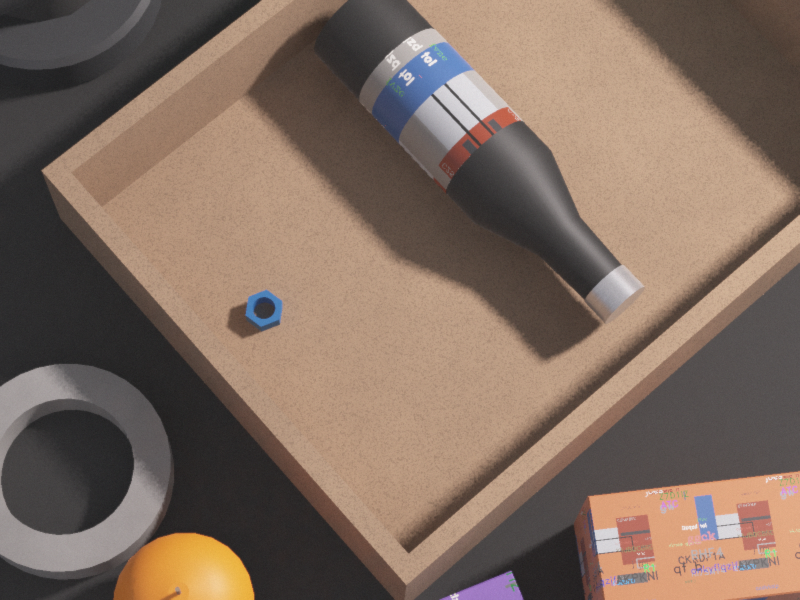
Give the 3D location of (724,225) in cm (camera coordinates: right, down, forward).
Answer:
(18.8, -4.3, 118.3)

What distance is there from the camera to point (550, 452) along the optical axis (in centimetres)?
106.6

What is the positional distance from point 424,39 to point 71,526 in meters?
0.34

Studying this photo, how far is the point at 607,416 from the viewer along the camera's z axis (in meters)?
1.10

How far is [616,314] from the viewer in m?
1.14

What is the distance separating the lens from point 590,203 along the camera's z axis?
1.19 m

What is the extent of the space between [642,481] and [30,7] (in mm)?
438

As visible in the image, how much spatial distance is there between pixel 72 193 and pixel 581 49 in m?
0.32

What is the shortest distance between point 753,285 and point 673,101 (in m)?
0.15

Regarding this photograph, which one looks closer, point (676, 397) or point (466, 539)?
point (466, 539)

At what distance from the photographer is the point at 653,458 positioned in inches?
45.00

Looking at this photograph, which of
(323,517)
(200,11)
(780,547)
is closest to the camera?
(780,547)

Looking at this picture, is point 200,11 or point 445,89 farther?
point 200,11

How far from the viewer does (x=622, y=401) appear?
1091 mm

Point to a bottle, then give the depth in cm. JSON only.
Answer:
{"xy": [470, 143], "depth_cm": 113.2}

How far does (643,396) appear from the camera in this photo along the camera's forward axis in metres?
1.14

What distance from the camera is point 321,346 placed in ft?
3.79

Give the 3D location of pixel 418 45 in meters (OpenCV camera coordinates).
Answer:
(0.010, -0.143, 1.149)
